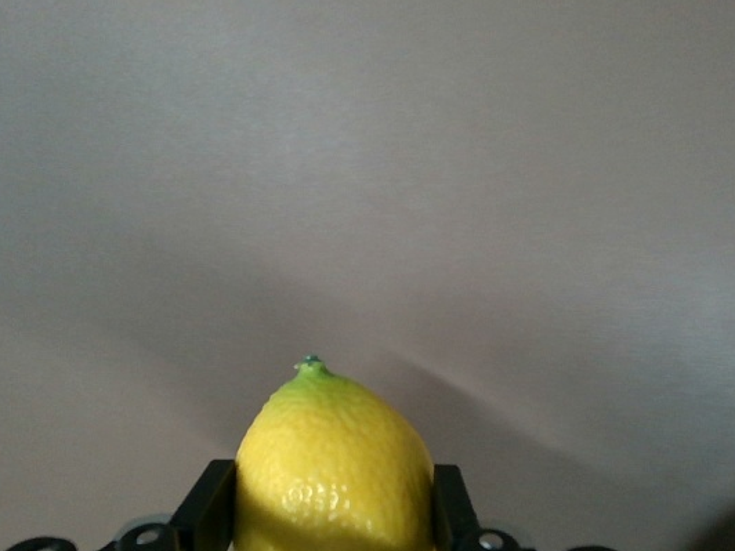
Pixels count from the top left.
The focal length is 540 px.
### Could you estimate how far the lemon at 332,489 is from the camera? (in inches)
5.1

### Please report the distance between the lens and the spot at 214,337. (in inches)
9.9

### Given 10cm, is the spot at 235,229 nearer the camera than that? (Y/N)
N

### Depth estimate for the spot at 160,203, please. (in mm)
250

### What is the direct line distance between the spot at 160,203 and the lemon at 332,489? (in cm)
17.2

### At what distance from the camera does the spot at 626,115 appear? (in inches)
8.7

